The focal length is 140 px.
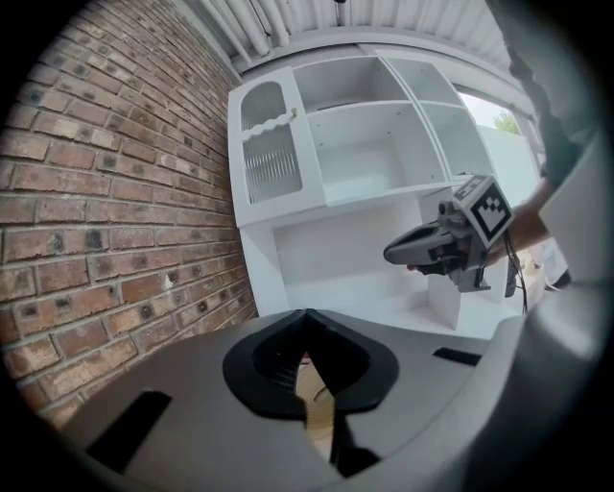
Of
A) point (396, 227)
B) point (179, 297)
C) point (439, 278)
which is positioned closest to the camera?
point (179, 297)

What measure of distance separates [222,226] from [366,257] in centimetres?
67.2

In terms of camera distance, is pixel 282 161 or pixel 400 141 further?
pixel 400 141

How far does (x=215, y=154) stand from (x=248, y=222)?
1.344ft

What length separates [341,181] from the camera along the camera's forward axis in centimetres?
61.9

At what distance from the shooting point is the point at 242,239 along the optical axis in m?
0.461

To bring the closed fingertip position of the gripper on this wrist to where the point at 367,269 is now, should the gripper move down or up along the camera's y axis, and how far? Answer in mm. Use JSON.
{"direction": "down", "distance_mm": 81}

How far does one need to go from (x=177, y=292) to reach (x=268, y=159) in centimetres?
48.3

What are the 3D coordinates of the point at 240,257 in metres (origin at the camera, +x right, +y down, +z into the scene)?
(-0.303, 0.065, 0.628)

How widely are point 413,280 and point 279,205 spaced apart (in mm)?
742

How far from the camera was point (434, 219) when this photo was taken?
17.63 inches

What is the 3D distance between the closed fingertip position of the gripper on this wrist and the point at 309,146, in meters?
0.432

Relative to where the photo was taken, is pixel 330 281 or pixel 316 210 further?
pixel 330 281

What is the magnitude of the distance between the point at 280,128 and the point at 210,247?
0.475 metres

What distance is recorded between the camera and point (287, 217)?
45.3 centimetres

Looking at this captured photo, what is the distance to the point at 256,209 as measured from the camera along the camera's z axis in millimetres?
427

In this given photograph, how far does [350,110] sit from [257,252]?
60.1 centimetres

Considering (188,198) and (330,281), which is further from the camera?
(330,281)

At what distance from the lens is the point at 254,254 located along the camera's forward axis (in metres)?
0.502

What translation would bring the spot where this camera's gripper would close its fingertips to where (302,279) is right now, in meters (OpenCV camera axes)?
(-0.028, 0.142, 0.655)

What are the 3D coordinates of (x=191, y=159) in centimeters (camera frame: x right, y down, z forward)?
(-41.3, -29.8, 39.6)

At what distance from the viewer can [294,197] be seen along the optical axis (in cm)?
40.0

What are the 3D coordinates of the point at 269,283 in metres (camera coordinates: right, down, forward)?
(-0.151, 0.166, 0.562)

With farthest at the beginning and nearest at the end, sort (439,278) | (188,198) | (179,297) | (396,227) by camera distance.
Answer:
(396,227), (439,278), (188,198), (179,297)

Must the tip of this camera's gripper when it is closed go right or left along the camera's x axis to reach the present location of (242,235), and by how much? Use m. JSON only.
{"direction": "left", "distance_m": 0.223}

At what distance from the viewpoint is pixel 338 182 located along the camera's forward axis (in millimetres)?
622

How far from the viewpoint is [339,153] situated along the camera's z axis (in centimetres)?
60.8
